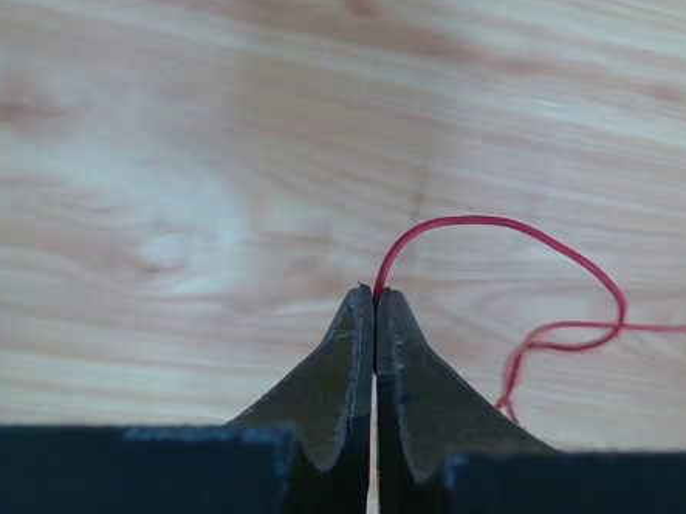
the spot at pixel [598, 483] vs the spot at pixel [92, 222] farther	the spot at pixel [92, 222]
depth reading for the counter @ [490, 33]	21 cm
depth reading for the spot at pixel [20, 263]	22 cm
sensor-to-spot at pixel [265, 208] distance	22 cm
